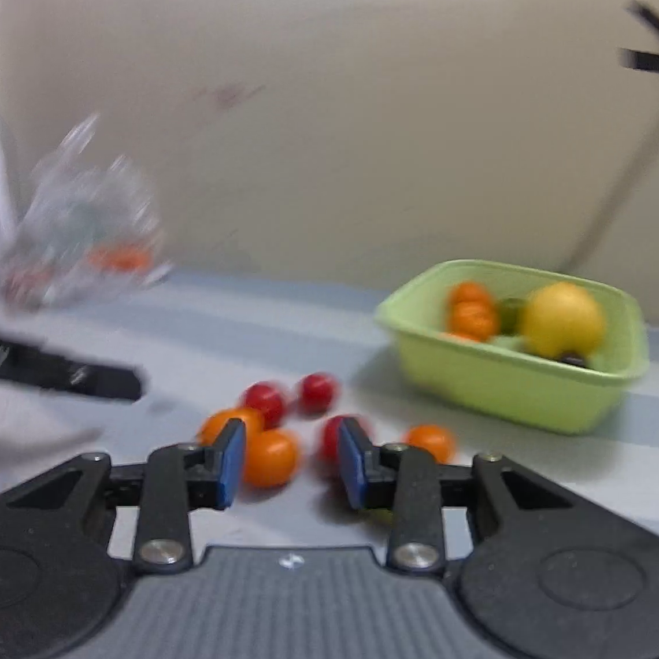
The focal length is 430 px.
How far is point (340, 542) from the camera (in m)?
0.191
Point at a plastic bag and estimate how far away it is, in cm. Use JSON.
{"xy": [88, 236], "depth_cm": 56.5}
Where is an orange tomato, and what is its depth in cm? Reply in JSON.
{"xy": [274, 455], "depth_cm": 22.1}
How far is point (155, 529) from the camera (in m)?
0.063
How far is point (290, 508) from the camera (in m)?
0.215
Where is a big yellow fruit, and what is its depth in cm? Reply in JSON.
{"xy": [563, 319], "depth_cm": 26.4}
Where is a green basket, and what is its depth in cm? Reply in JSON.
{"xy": [495, 379], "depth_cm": 22.9}
